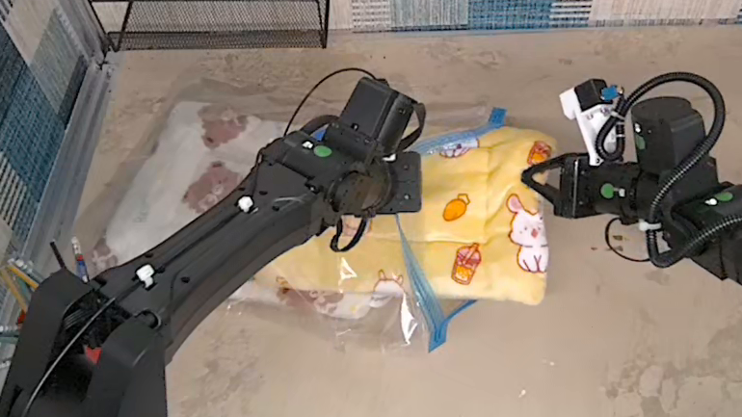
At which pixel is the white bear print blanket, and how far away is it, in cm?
(202, 145), 103.9 cm
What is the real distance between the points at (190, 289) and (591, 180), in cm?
44.0
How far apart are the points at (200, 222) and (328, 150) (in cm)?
13.2
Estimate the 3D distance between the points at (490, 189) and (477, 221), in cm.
4.2
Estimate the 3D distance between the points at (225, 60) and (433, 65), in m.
0.34
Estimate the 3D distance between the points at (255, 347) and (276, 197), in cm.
41.0
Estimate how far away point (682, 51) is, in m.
1.20
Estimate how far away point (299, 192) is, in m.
0.58
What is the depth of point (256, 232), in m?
0.54
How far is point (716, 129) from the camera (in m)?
0.68
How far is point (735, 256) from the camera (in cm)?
61.5
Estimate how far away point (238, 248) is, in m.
0.53
